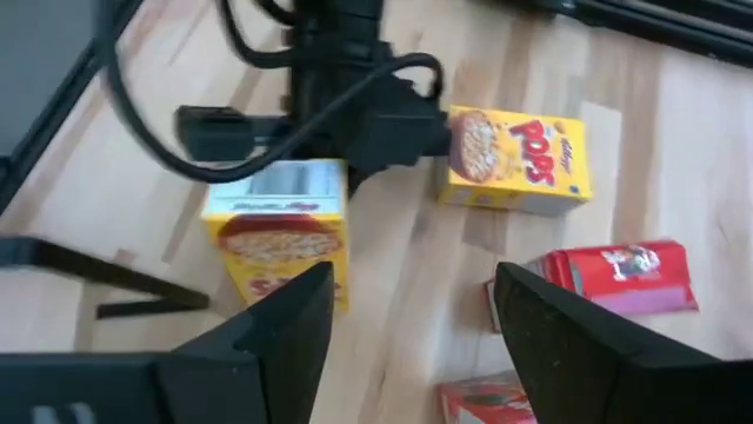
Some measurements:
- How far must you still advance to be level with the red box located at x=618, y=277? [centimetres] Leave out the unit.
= 7.4
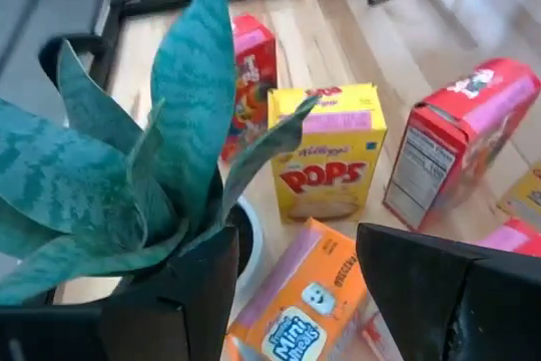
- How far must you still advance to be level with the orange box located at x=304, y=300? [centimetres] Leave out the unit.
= 2.8
